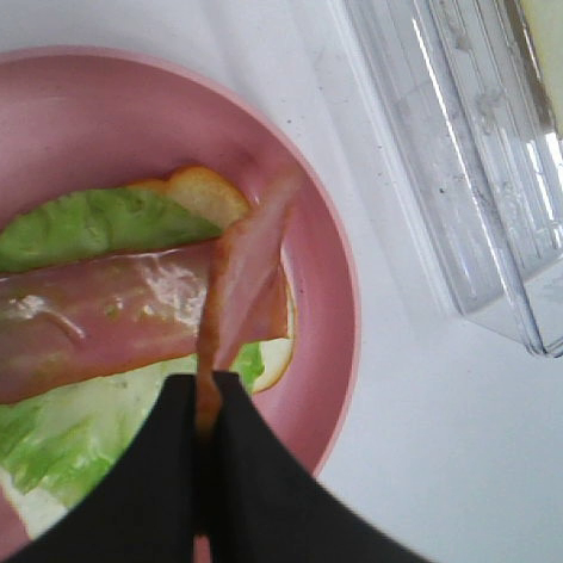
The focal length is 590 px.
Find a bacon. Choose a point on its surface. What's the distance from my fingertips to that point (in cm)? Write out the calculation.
Where the fingertips would meet: at (197, 414), depth ≈ 12.1 cm
Bacon: at (11, 336), depth ≈ 19.7 cm
Forward = object depth - fingertip depth = 19.7 - 12.1 = 7.6 cm
Right of the fingertips ≈ -6.2 cm
Down from the fingertips ≈ -0.6 cm
Distance = √(forward² + right² + down²) = √(7.6² + (-6.2)² + (-0.6)²) = 9.8 cm
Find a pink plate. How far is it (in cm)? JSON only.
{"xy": [7, 131], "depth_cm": 21.6}
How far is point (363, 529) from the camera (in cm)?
6.7
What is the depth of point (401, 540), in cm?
30.4
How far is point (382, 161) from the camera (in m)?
0.27
